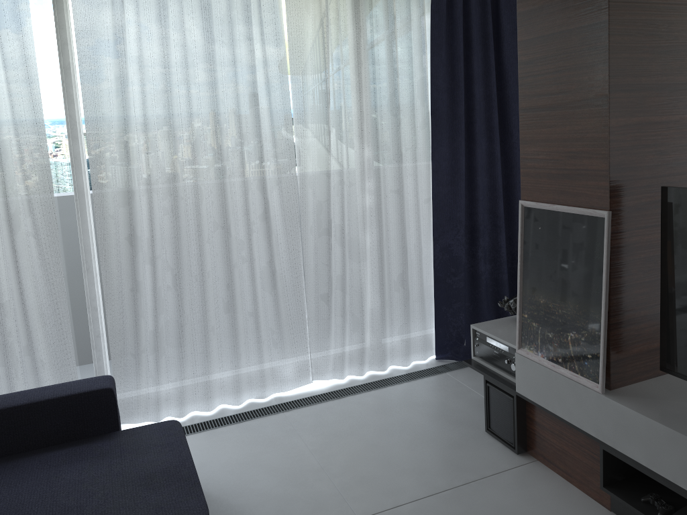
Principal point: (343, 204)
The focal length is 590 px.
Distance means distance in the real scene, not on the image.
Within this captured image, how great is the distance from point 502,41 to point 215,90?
194cm

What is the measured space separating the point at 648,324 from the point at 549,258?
0.44 m

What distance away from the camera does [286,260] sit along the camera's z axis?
11.5ft

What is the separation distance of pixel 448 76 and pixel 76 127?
7.35ft

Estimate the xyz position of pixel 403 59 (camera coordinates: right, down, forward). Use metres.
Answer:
(0.38, -0.91, 3.72)

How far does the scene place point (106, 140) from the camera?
3.08 meters

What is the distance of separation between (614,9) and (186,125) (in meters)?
2.14

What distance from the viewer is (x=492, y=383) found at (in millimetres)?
2911

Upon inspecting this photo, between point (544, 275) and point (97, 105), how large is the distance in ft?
7.60

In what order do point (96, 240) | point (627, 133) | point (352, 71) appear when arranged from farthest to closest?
point (352, 71) → point (96, 240) → point (627, 133)

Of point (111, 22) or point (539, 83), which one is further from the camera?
point (111, 22)

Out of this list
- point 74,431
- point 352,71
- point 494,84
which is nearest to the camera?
point 74,431

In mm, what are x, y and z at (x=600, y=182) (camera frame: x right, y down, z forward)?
(966, -85, 2226)

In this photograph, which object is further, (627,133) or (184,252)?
(184,252)

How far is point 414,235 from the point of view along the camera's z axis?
3.84 m

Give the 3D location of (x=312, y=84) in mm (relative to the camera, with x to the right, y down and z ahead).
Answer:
(-181, -715, 3513)

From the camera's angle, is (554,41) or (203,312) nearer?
(554,41)

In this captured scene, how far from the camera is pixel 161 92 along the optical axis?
124 inches

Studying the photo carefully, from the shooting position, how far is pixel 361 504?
8.15 feet

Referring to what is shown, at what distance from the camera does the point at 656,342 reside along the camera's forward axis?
236 cm

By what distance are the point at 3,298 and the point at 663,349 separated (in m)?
3.02

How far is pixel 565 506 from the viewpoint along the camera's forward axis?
2.39 metres

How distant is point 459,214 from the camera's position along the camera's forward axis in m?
3.89
